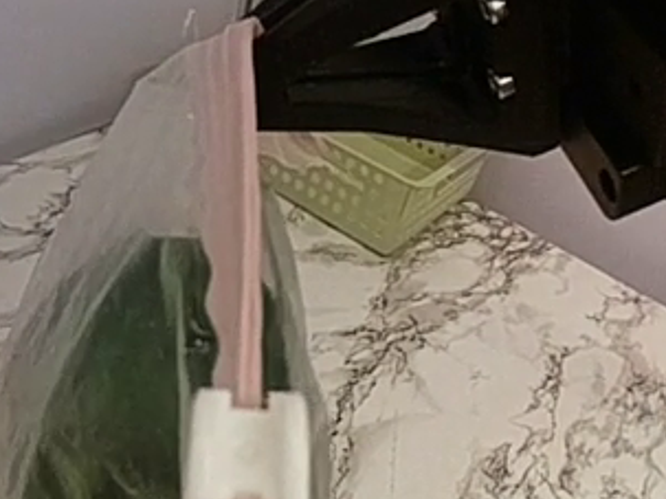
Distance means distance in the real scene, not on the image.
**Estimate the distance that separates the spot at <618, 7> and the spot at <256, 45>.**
Just about 2.9 inches.

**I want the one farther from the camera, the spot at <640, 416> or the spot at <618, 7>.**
That would be the spot at <640, 416>.

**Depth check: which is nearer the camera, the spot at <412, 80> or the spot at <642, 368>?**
That's the spot at <412, 80>.

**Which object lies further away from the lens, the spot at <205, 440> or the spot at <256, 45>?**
The spot at <256, 45> is more distant.

